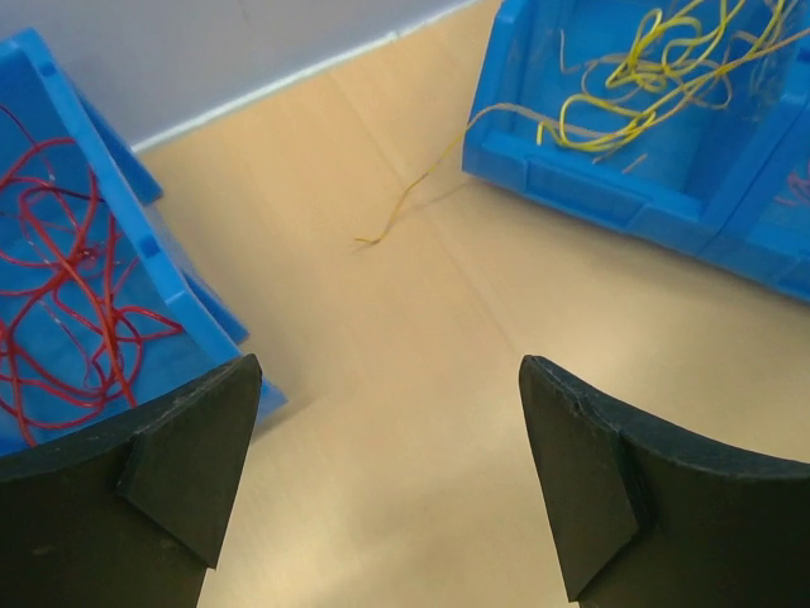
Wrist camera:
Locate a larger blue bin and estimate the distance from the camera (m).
(595, 204), 0.30 m
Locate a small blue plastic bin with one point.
(204, 310)
